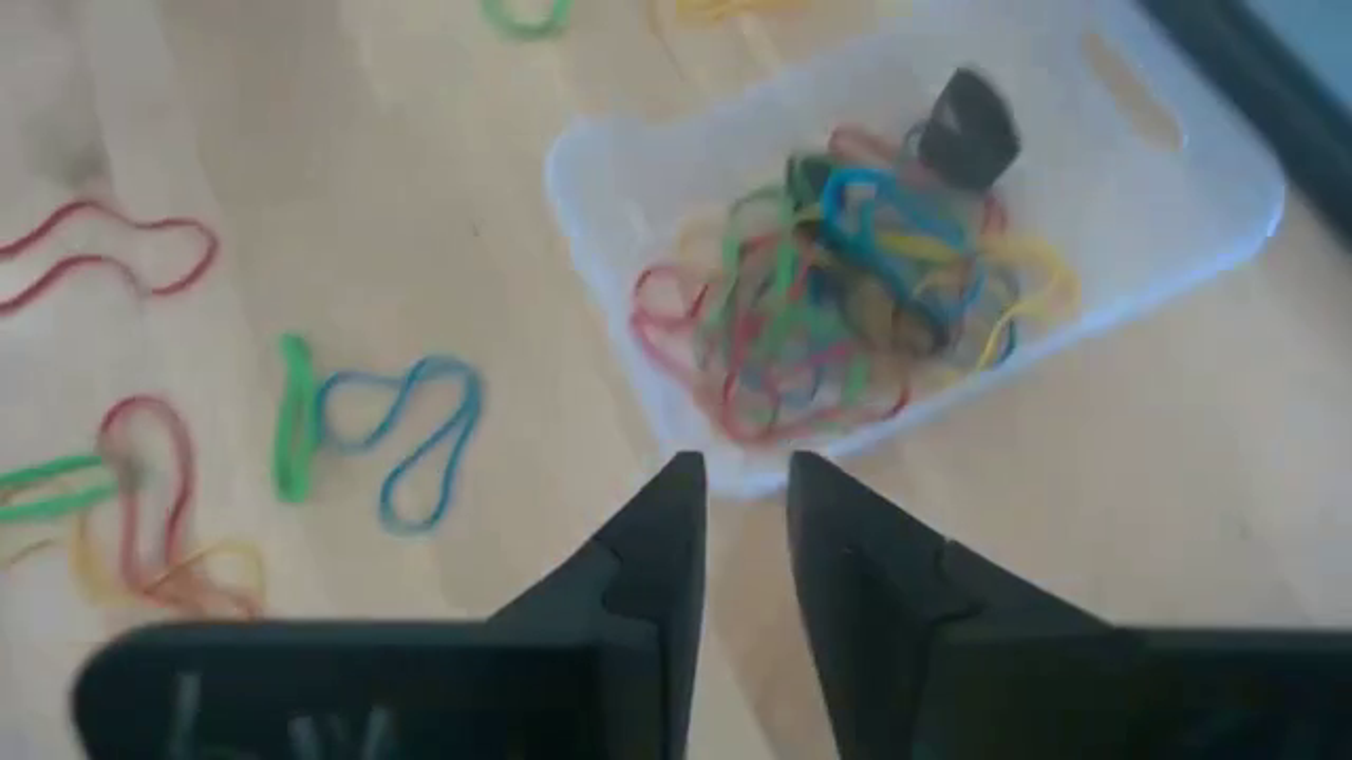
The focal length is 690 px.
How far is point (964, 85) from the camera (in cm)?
28.0
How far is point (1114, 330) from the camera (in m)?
0.270
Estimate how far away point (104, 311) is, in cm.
33.2
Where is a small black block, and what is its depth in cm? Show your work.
Position in the image: (970, 123)
Edge pixels: (938, 177), (999, 96)
Apparent span = sqrt((999 - 938)**2 + (177 - 96)**2) = 101 px
Physical span ~ 4.0 cm
Depth = focal length * physical span / apparent span = 690 * 4.0 / 101 = 27.3 cm
